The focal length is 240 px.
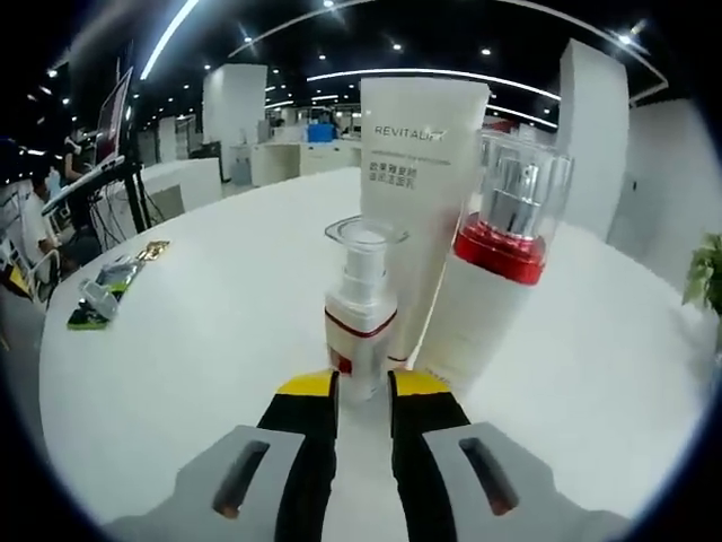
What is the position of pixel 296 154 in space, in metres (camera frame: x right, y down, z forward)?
(-1.035, -1.753, 3.325)

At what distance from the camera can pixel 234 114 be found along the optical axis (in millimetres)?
3326

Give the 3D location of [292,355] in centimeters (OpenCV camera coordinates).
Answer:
(-5.6, 7.1, 17.7)

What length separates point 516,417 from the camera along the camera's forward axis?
0.417 feet

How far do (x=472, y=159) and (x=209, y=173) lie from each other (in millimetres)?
2127

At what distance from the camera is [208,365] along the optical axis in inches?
6.03

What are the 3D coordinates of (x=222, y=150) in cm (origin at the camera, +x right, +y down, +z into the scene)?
(-261.0, -216.8, 351.9)

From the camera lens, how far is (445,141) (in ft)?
0.26

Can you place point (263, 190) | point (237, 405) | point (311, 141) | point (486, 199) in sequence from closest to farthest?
1. point (486, 199)
2. point (237, 405)
3. point (263, 190)
4. point (311, 141)

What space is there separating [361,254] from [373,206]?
1.40 inches

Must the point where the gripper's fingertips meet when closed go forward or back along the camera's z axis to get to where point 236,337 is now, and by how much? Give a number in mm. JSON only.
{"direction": "forward", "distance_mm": 56}

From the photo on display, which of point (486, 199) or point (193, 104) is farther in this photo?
point (193, 104)

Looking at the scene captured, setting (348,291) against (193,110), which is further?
(193,110)

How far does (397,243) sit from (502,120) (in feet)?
18.98

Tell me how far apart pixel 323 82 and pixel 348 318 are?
587.5 centimetres

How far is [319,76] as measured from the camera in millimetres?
3998

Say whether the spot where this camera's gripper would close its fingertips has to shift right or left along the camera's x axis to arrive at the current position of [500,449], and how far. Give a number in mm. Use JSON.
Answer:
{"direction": "right", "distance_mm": 28}

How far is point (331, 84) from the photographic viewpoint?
4174 mm

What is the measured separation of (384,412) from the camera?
0.14 meters

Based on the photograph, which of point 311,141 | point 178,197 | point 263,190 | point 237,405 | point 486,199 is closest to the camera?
point 486,199

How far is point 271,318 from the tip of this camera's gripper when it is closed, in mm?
126

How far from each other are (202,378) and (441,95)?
0.23 m

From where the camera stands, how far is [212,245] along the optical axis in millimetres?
323

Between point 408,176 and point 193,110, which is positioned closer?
point 408,176

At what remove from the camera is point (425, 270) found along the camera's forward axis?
106mm

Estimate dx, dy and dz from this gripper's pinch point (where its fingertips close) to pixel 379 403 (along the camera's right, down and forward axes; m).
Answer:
(0.000, 0.039, 0.017)

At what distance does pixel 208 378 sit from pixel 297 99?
586.9 cm
